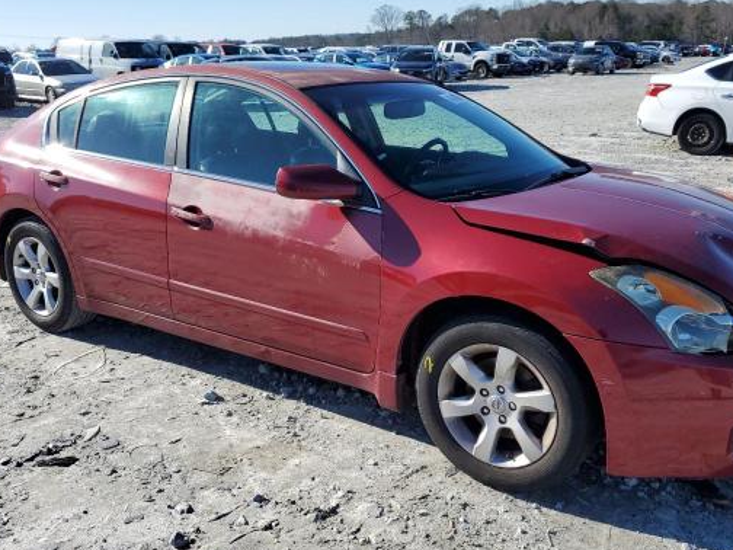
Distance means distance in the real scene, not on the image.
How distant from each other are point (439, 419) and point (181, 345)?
83.9 inches

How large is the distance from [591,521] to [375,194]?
1585 millimetres

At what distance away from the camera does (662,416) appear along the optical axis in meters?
2.76

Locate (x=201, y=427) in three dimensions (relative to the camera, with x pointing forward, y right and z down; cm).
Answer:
(381, -79, 73)

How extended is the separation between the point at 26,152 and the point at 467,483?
133 inches

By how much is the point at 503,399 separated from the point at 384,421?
91 centimetres

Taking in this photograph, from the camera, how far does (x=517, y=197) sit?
337 cm

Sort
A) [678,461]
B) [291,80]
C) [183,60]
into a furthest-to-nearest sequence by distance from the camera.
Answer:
[183,60]
[291,80]
[678,461]

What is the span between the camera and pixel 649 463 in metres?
2.84

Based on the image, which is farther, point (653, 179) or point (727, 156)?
point (727, 156)

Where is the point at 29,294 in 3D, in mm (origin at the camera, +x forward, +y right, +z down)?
(5008, -2114, 122)

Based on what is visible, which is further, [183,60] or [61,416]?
[183,60]

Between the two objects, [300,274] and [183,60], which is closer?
[300,274]

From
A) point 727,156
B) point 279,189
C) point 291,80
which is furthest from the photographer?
point 727,156

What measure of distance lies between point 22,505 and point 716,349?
2751 mm

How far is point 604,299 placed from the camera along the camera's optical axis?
110 inches

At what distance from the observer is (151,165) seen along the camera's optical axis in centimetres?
418

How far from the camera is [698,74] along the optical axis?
11313 millimetres

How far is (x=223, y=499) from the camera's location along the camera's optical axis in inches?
126

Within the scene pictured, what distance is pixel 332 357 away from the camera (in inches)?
140

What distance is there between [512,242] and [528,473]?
91 cm

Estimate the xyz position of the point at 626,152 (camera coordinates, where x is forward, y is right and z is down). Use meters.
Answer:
(12.23, 4.13, -1.95)

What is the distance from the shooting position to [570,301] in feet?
9.20
